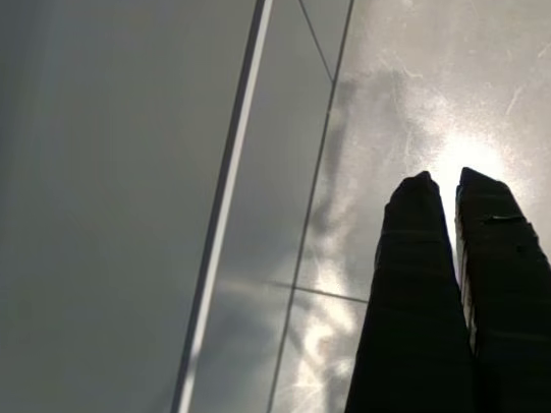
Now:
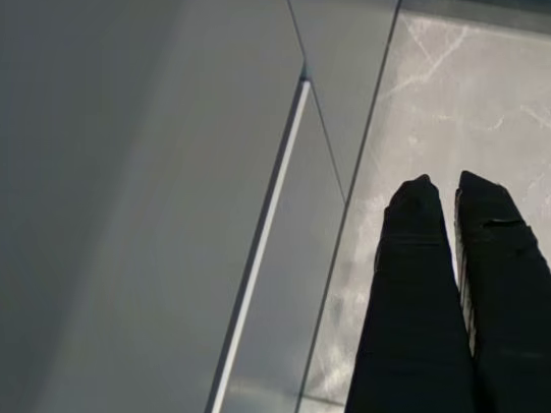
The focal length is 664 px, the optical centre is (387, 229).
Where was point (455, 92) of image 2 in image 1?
out of view
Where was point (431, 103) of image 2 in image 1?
out of view
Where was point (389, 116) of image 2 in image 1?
out of view
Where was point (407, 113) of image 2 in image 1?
out of view
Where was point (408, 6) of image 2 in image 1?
out of view
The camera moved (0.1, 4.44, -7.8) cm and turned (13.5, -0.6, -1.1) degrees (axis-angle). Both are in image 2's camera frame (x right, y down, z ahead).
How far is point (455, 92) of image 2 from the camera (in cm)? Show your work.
Same point in image 1: out of view, so can't triangulate
Depth: about 98.0 cm
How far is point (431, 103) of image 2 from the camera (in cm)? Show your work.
Same point in image 1: out of view, so can't triangulate
Depth: about 97.5 cm
